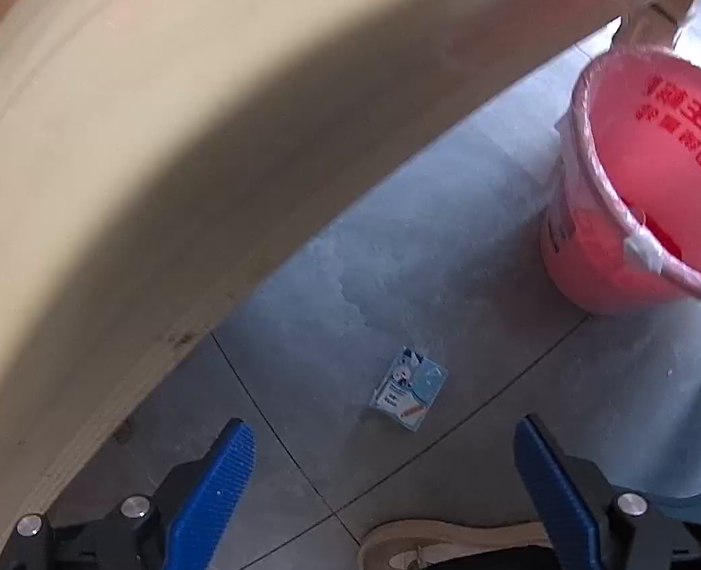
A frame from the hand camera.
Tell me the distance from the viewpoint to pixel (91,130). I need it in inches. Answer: 4.0 in.
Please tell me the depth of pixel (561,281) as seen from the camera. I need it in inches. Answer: 18.6 in.
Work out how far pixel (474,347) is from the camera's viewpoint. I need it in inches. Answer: 20.2 in.
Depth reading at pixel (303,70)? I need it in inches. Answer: 3.6 in.
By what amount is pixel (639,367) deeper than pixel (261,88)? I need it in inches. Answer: 14.4 in.
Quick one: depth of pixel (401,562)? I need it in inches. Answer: 18.2 in.
